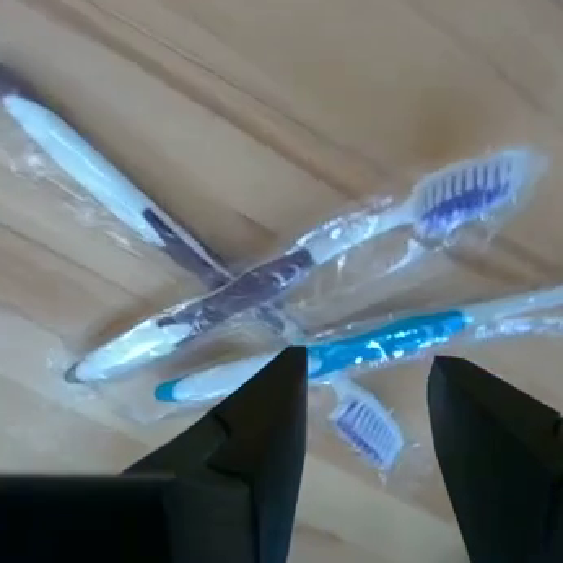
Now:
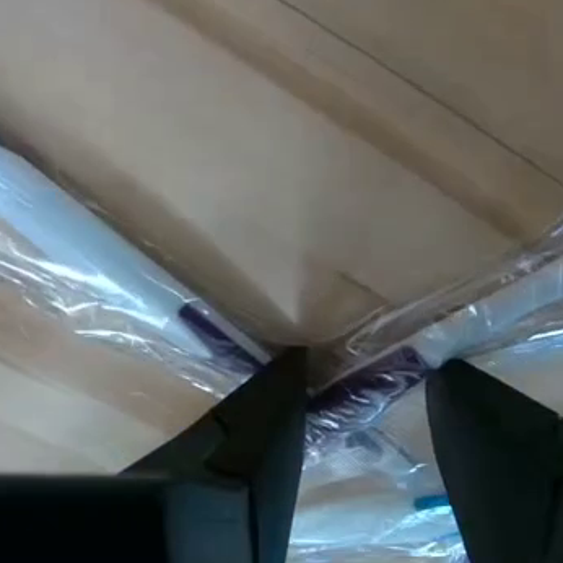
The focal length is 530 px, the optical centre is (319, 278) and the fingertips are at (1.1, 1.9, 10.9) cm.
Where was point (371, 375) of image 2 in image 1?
[272, 269]
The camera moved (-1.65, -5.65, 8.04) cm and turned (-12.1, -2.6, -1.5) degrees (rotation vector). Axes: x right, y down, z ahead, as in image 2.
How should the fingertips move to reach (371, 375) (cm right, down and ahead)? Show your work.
Match in image 1: (272, 269)
Lens distortion: small
With the camera's turn undone = (272, 269) rotated by (12.1, 2.6, 1.5) degrees = (297, 154)
Shift in y = 154 - 375 = -221 px
Pixels from centre = 154 - 278 = -124 px
Depth = (focal length × move down - pixels from centre × move ahead) / shift = (530 × (-5.65) - (-124) × 8.04) / (-221) = (-2994.5 - (-996.96)) / (-221) = -1997.54 / (-221) = 9.0 cm
Right of the camera = (x - centre x) × depth / focal length = (371 - 319) × 9.0 / 530 = 0.9 cm
Down from the camera = (y - centre y) × depth / focal length = (375 - 278) × 9.0 / 530 = 1.6 cm
Offset = (right, down, depth) - fingertips = (0.9, 1.6, 9.0) - (1.1, 1.9, 10.9) = (-0.2, -0.3, -1.9) cm
Between the fingers? yes
